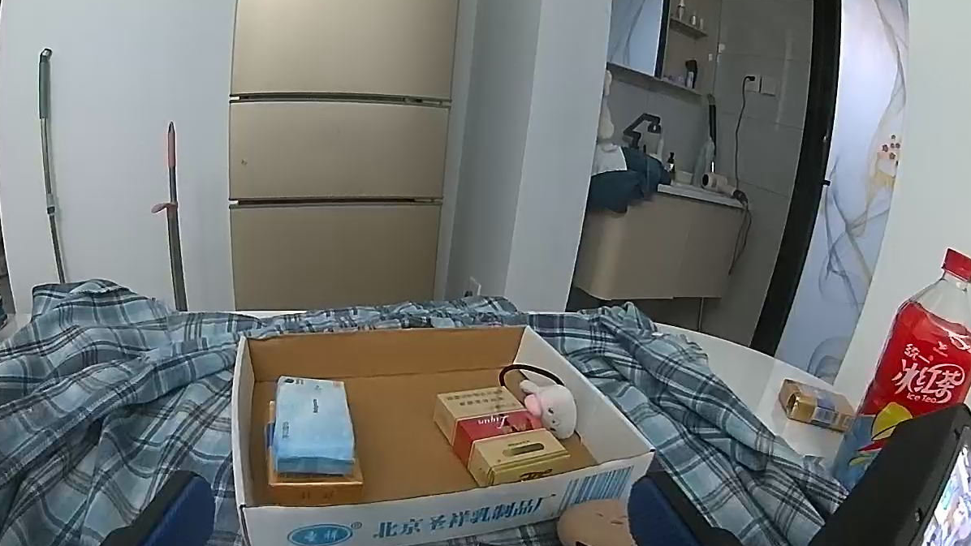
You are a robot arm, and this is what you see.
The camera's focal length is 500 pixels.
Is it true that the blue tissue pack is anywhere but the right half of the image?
Yes
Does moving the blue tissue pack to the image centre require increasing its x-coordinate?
Yes
